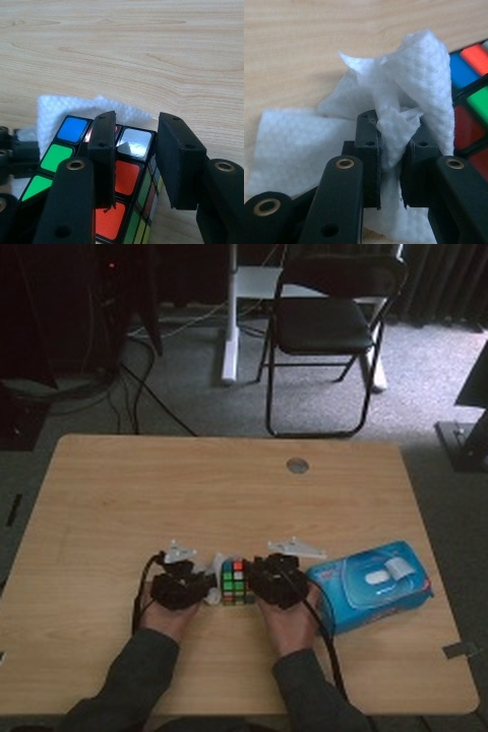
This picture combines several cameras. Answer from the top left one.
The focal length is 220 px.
Tell me by how much the spot at 86,67 is farther from the camera than the tissue seen at 52,109.
(A) 13.1 cm
(B) 6.2 cm
(C) 9.0 cm
(D) 4.3 cm
-> (A)
Would you say the spot at 177,51 or the spot at 66,104 is farther from the camera?
(A) the spot at 177,51
(B) the spot at 66,104
-> (A)
What's the camera's distance to the spot at 126,186?
(A) 5.8 cm
(B) 8.6 cm
-> (B)
